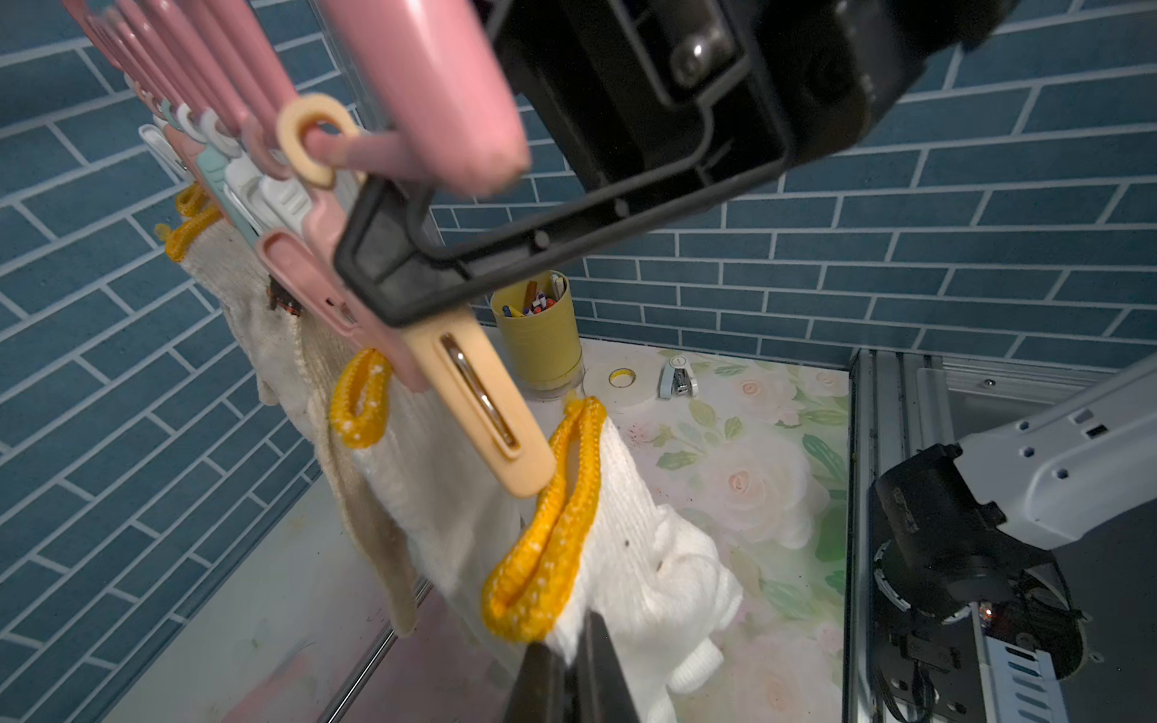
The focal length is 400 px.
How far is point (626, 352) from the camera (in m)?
0.672
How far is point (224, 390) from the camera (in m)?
0.539
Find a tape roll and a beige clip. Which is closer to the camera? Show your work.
Tape roll: pixel (620, 380), depth ≈ 63.1 cm
Beige clip: pixel (448, 340), depth ≈ 7.7 cm
Depths: 7.7 < 63.1
Closer to the camera: beige clip
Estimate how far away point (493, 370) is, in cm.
7.9
